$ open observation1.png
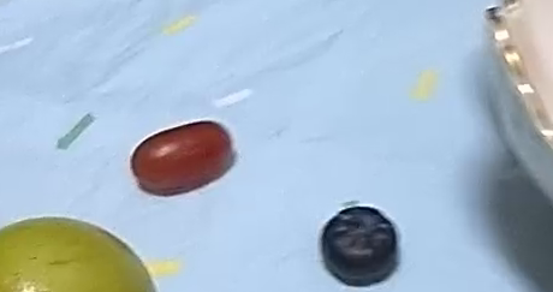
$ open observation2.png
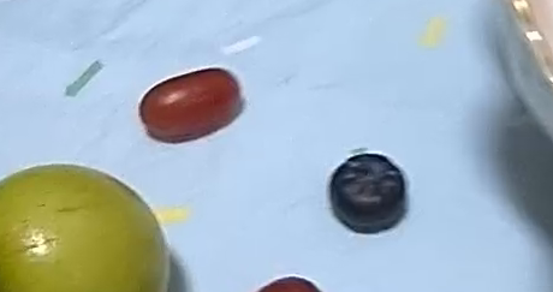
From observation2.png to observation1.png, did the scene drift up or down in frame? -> Down.
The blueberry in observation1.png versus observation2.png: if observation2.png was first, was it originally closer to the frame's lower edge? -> No.
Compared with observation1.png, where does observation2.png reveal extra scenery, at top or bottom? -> Bottom.
